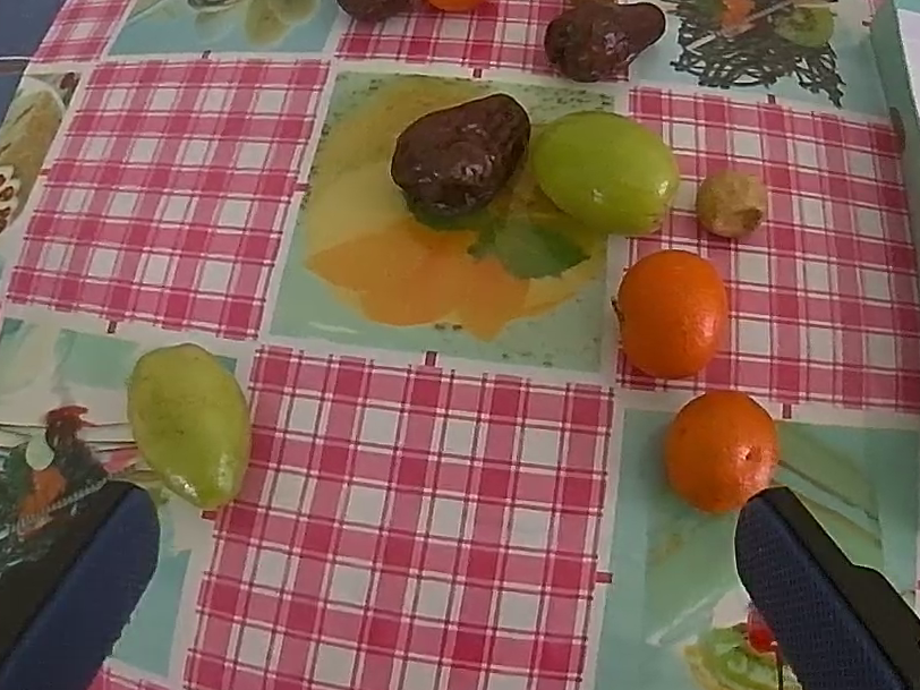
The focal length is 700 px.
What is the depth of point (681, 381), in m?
0.217
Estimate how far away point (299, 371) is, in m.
0.229
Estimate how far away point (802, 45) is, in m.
0.265
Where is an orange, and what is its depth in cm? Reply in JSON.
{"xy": [722, 439], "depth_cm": 18.3}
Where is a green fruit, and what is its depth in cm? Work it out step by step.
Position in the image: (602, 168)
Edge pixels: (537, 133), (668, 205)
Span in the image = √((668 - 537)² + (205 - 133)²) = 149 px
True span ≈ 4.9 cm
Distance = focal length · true span / span in the image = 700 · 4.9 / 149 = 23.0 cm
